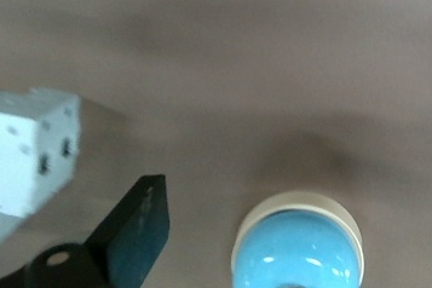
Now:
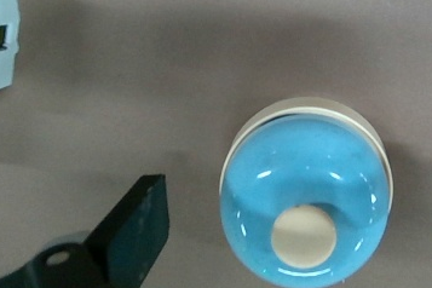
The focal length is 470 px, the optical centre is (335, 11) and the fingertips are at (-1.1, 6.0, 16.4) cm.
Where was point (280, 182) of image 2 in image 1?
[279, 268]
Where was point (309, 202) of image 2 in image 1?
[300, 285]
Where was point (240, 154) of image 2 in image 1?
[249, 241]
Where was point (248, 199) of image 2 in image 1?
[255, 278]
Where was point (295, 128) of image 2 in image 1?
[292, 225]
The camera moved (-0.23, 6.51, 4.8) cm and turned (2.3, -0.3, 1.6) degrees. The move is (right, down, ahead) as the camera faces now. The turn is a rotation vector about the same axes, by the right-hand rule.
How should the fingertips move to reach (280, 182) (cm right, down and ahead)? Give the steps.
In image 1: (279, 268)
Lens distortion: small
With the camera's turn undone = (279, 268) rotated by (-2.3, 0.3, -1.6) degrees = (288, 294)
Parallax in y = 294 - 182 = 112 px
Pixels from centre = 294 - 11 = 283 px
Depth = (focal length × move down - pixels from centre × move ahead) / parallax = (470 × 6.51 - 283 × 4.8) / 112 = (3059.7 - 1358.4) / 112 = 1701.3 / 112 = 15.2 cm
Right of the camera = (x - centre x) × depth / focal length = (280 - 335) × 15.2 / 470 = -1.8 cm
Down from the camera = (y - centre y) × depth / focal length = (182 - 11) × 15.2 / 470 = 5.5 cm
From the fingertips = (right, down, depth) - fingertips = (-1.8, 5.5, 15.2) - (-1.1, 6.0, 16.4) = (-0.7, -0.5, -1.2) cm
Between the fingers? yes
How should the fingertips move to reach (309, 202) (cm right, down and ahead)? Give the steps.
In image 1: (300, 285)
Lens distortion: small
With the camera's turn undone = (300, 285) rotated by (-2.3, 0.3, -1.6) degrees = (310, 312)
Parallax in y = 312 - 202 = 110 px
Pixels from centre = 312 - 11 = 301 px
Depth = (focal length × move down - pixels from centre × move ahead) / parallax = (470 × 6.51 - 301 × 4.8) / 110 = (3059.7 - 1444.8) / 110 = 1614.9 / 110 = 14.7 cm
Right of the camera = (x - centre x) × depth / focal length = (309 - 335) × 14.7 / 470 = -0.8 cm
Down from the camera = (y - centre y) × depth / focal length = (202 - 11) × 14.7 / 470 = 6.0 cm
From the fingertips = (right, down, depth) - fingertips = (-0.8, 6.0, 14.7) - (-1.1, 6.0, 16.4) = (0.3, 0.0, -1.7) cm
Between the fingers? yes
